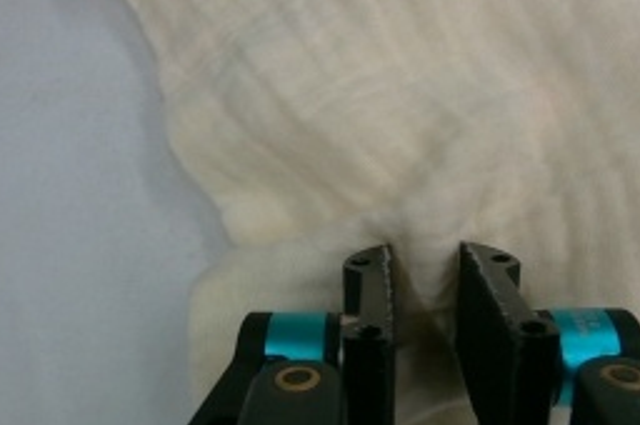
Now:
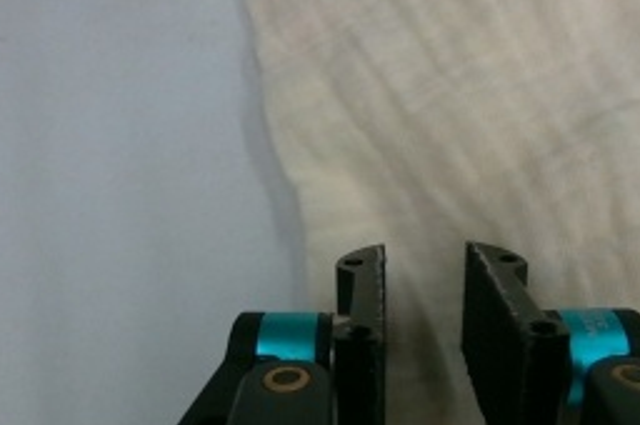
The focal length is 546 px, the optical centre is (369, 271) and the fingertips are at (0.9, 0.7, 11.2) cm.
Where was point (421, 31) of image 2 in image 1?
[305, 37]
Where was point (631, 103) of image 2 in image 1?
[502, 102]
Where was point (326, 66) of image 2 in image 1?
[216, 81]
